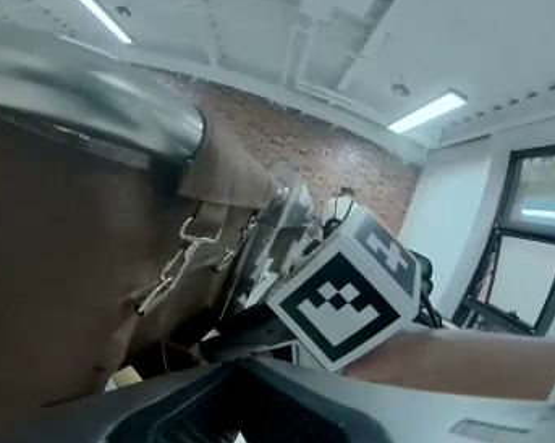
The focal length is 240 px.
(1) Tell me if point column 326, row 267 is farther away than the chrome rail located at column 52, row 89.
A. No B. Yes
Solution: B
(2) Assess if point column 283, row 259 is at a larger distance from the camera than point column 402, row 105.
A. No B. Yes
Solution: A
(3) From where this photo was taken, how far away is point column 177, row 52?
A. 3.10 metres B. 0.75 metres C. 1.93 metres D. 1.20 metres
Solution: A
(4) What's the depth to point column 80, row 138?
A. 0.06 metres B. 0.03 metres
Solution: A
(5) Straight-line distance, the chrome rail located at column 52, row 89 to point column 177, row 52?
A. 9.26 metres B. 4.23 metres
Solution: B
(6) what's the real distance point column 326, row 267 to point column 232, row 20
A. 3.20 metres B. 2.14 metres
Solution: A
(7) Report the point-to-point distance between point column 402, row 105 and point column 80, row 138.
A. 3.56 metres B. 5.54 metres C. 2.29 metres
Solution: A
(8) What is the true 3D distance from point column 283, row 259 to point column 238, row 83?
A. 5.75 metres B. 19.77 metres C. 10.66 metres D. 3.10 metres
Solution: D
